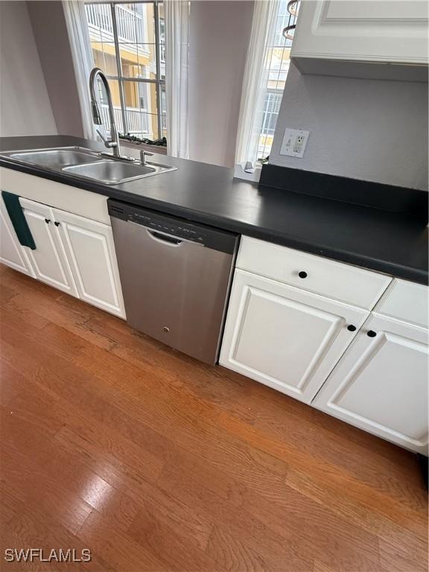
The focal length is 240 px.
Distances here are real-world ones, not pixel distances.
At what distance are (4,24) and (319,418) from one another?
5.23 meters

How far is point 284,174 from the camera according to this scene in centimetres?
122

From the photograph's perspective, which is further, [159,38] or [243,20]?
[159,38]

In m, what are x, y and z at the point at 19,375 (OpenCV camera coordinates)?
(-1.01, 0.46, 1.26)

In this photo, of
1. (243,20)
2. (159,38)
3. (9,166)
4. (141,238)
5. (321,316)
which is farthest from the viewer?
(159,38)

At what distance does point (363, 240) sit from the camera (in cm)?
80

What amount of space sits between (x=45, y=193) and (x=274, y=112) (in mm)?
2386

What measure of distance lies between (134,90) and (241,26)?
5.47 ft

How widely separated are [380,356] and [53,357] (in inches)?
61.7

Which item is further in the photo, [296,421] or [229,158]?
[229,158]

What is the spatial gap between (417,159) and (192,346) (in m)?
1.30

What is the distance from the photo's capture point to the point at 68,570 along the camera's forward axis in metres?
0.77

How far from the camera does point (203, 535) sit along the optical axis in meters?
0.85

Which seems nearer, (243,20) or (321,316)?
(321,316)

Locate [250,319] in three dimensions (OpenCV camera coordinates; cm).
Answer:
(15, 14, 104)

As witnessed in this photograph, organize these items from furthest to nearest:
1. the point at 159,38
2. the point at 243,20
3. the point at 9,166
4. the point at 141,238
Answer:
the point at 159,38
the point at 243,20
the point at 9,166
the point at 141,238

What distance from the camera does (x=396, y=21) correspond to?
26.5 inches

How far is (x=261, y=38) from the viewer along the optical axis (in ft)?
7.11

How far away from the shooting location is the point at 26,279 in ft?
6.10

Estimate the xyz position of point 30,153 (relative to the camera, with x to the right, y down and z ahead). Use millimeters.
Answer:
(-1094, -789, 1446)

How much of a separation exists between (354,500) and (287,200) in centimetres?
126

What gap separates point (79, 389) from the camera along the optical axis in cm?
123

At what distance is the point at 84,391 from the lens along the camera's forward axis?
1.22m
